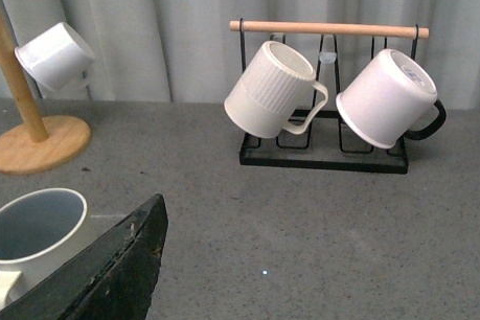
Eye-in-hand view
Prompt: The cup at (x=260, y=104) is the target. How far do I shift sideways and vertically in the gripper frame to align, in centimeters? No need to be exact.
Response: left 5; down 17

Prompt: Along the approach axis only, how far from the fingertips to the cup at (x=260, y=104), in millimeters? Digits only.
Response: 353

